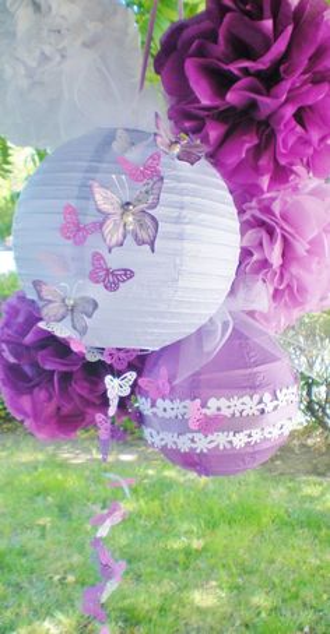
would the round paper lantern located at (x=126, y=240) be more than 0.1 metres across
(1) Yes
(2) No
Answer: (1)
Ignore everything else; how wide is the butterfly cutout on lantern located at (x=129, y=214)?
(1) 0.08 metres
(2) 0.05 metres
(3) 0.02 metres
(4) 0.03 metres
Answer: (1)
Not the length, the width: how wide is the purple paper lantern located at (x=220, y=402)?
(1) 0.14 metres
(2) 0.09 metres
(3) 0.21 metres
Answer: (3)
